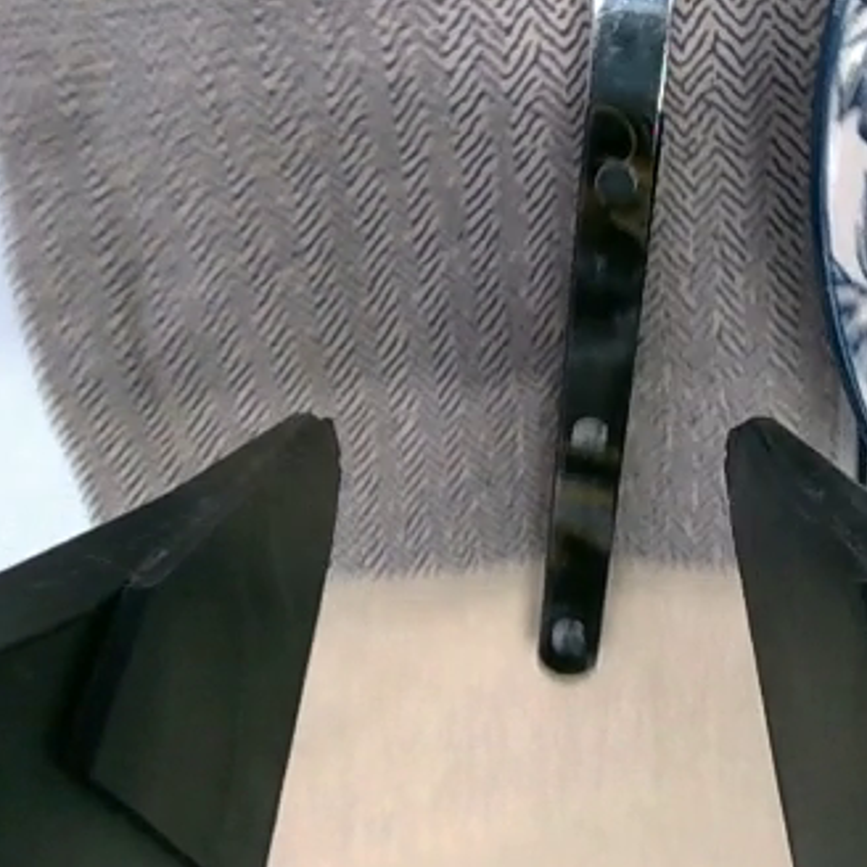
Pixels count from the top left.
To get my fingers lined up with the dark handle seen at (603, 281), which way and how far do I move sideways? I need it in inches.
right 0.4 in
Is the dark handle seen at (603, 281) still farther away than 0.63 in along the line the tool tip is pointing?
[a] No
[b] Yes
b
